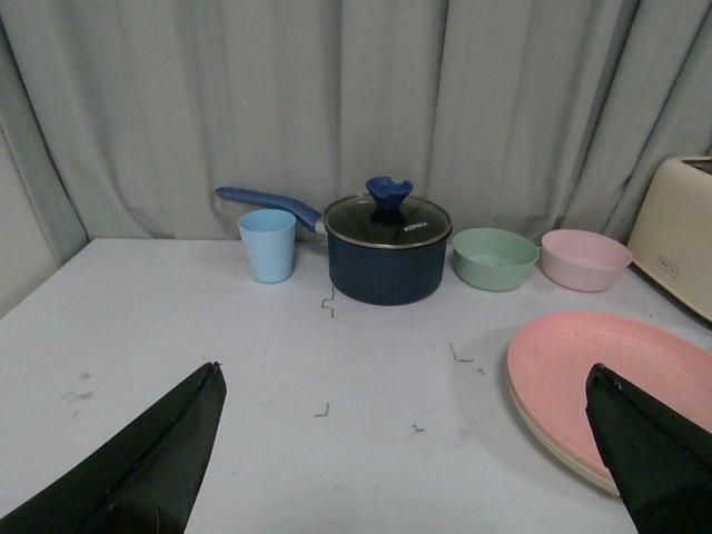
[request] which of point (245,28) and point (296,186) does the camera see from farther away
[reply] point (296,186)
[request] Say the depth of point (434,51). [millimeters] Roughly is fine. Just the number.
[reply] 538
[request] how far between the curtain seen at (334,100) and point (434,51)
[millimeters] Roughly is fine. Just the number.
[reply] 137
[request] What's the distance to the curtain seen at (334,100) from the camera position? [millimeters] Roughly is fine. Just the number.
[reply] 576
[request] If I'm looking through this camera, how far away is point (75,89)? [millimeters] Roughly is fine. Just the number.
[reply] 555
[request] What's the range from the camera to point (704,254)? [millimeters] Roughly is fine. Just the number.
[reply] 538
